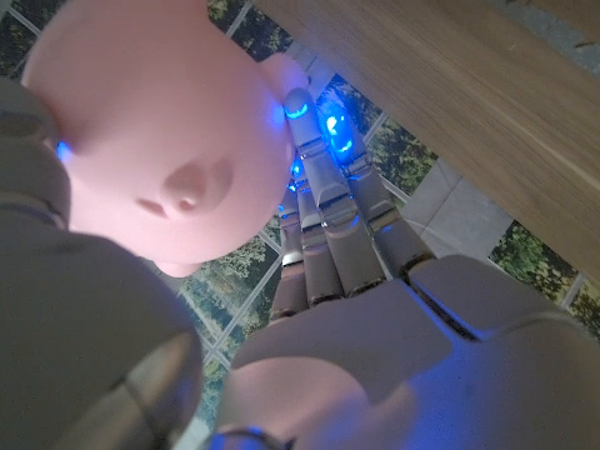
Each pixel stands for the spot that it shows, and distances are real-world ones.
Operator: Report the point-to-point distance between the point at column 336, row 65 and the point at column 209, row 335.
Robot: 49.4 cm
Operator: Which one is less deep in the scene, the point at column 556, row 213 or the point at column 365, row 56?
Robot: The point at column 556, row 213
Operator: Need depth of the point at column 209, row 335 from the camera.
Robot: 50.0 cm
Operator: what depth is the point at column 425, row 220 at
Robot: 45.0 cm
Operator: Estimate depth: the point at column 404, row 159.
Robot: 47.2 cm
Operator: Which would the camera see as farther away: the point at column 543, row 29 or the point at column 336, row 65?
Robot: The point at column 336, row 65
